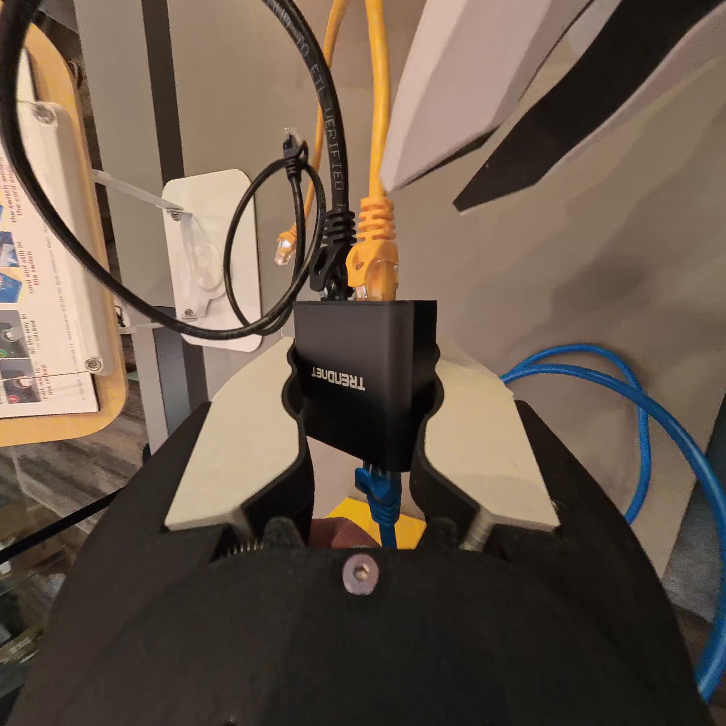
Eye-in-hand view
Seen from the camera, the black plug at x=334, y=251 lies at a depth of 10.2 centimeters.
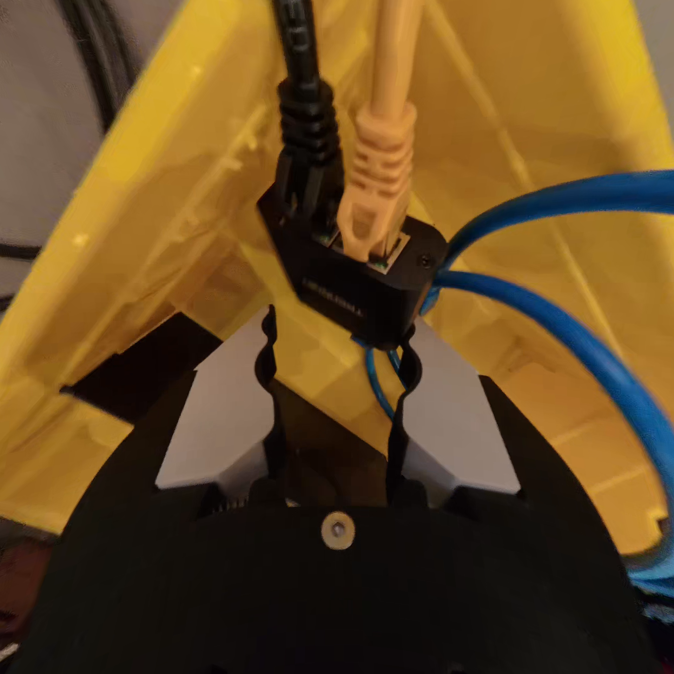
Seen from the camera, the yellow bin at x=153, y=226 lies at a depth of 6.1 centimeters.
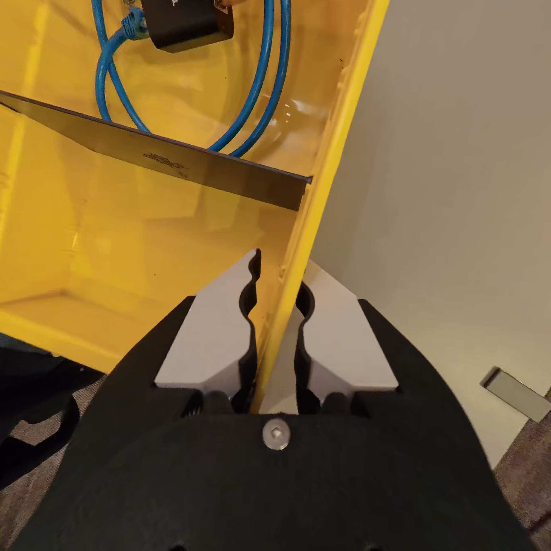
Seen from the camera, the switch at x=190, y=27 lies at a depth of 13.0 centimeters.
